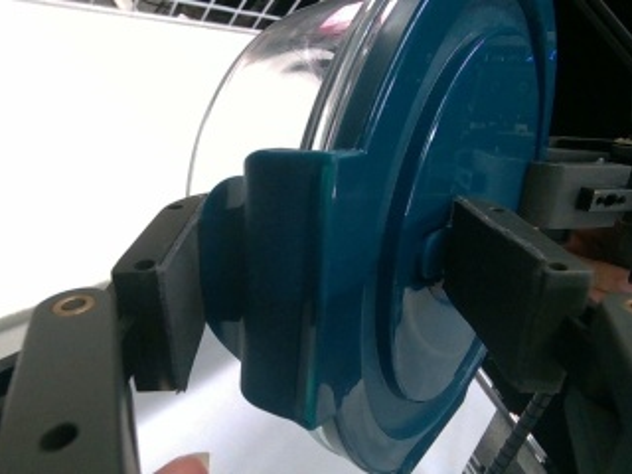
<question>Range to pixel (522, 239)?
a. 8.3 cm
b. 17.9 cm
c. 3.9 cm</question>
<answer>a.</answer>
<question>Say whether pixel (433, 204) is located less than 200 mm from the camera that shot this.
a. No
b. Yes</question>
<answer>b.</answer>
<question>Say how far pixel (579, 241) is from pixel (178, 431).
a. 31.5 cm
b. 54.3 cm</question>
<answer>a.</answer>
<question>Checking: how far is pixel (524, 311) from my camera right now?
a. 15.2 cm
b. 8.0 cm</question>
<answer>b.</answer>
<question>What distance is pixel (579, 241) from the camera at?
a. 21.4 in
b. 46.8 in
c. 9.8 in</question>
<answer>c.</answer>
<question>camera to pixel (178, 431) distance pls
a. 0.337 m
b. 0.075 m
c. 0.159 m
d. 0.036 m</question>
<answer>a.</answer>
